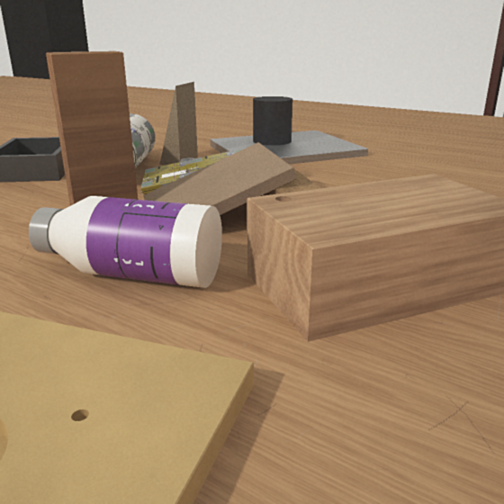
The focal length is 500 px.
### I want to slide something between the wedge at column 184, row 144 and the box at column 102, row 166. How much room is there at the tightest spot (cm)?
15.7 centimetres

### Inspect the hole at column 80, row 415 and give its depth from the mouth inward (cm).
0.4 centimetres

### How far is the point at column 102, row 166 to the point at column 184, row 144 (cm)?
20.3 centimetres

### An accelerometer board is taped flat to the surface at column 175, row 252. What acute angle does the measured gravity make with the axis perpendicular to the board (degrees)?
77 degrees

